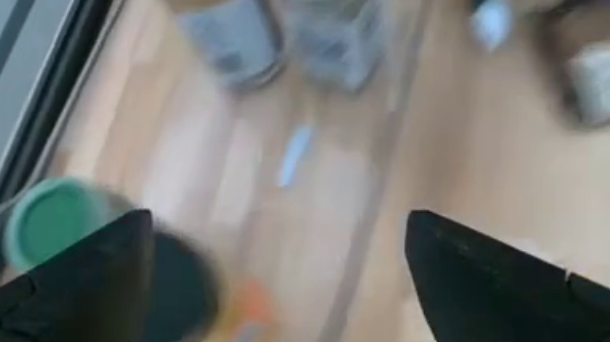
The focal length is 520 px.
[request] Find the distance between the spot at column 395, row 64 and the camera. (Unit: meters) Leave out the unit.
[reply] 0.334
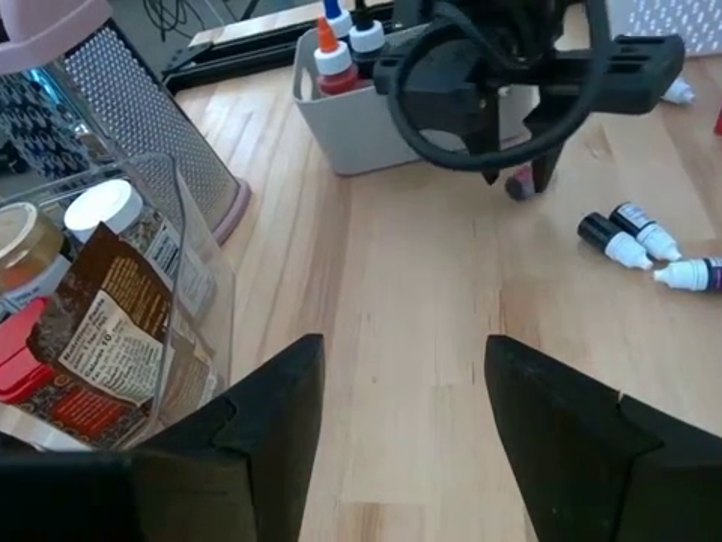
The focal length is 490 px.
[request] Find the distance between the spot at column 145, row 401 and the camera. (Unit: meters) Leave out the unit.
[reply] 0.261
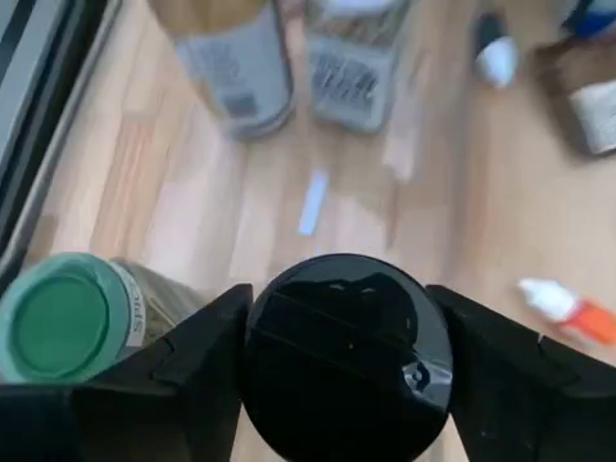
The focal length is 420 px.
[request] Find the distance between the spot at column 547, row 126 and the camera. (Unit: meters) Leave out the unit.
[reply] 0.250
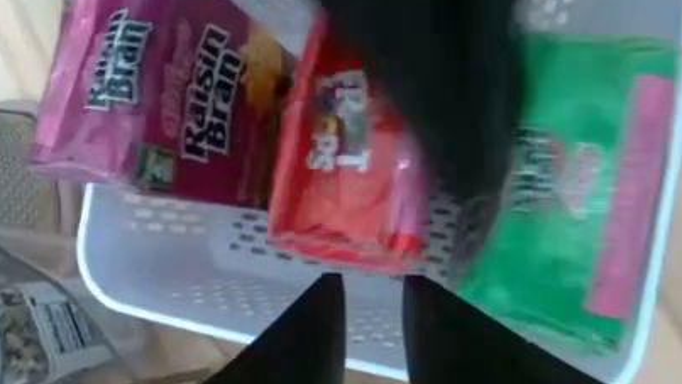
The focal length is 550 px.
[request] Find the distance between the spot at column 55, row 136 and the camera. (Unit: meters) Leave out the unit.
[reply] 0.158
